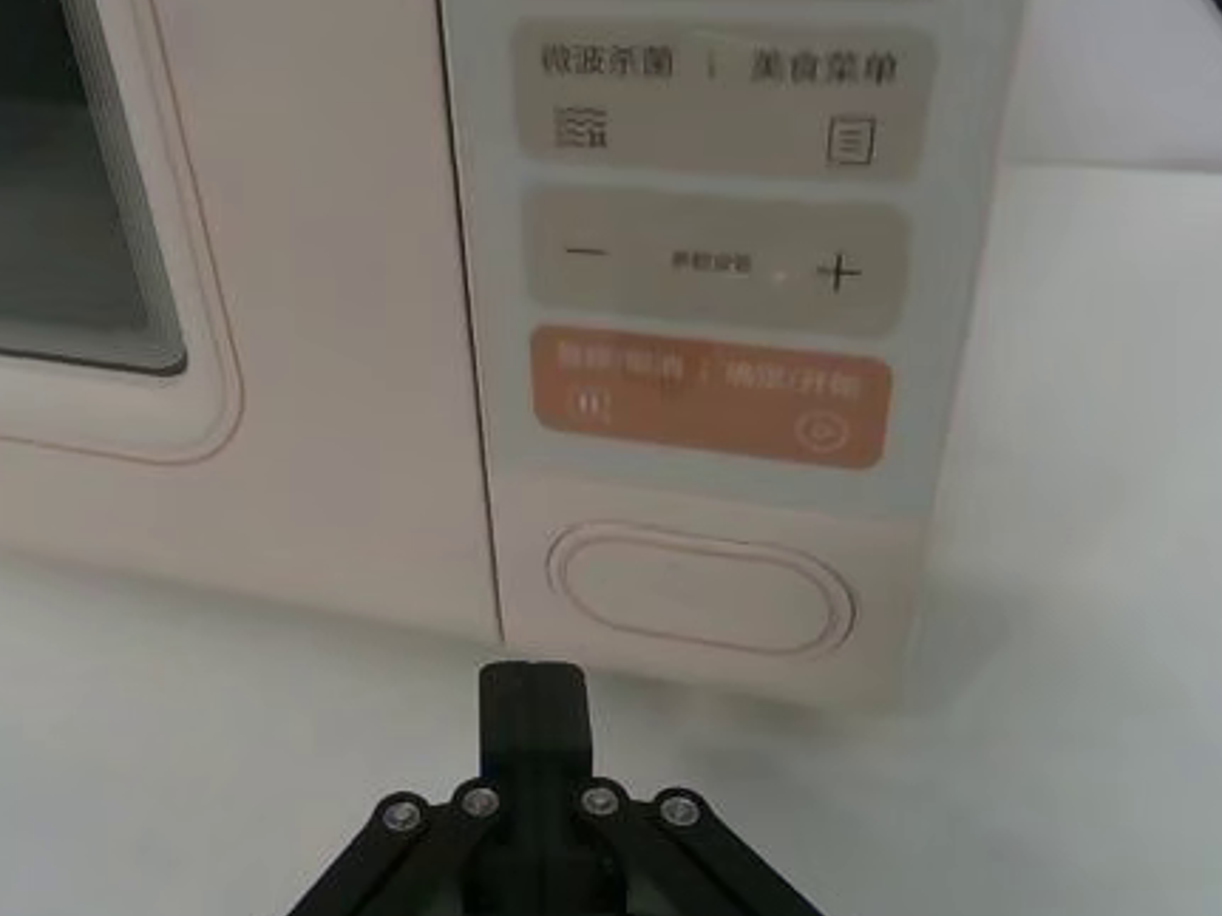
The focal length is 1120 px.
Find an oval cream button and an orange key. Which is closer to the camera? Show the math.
Oval cream button: pixel (698, 591), depth ≈ 21.2 cm
Orange key: pixel (710, 398), depth ≈ 18.8 cm
Comparison: 18.8 < 21.2
Answer: orange key
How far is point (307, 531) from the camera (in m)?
0.24
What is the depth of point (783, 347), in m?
0.18
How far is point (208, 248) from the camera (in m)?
0.21
